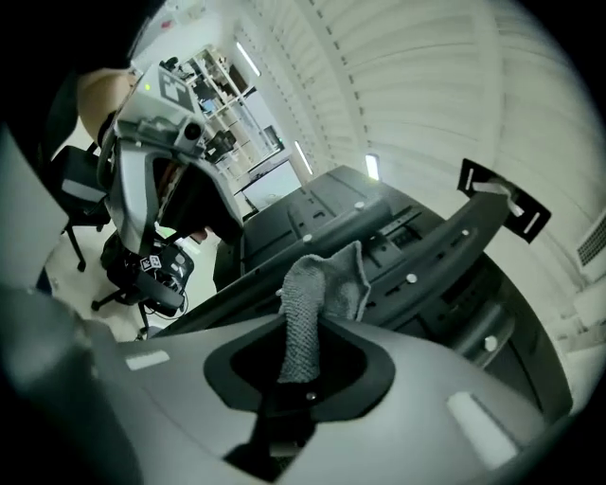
[INFO] camera-to-spot at pixel (404,126) distance: 1.1 m
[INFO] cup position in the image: no cup visible
[INFO] foreground pick, the spot at pixel (367,249) vs the spot at pixel (251,126): the spot at pixel (367,249)
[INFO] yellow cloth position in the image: no yellow cloth in view
[INFO] farther from viewpoint the spot at pixel (207,132) vs the grey cloth: the spot at pixel (207,132)
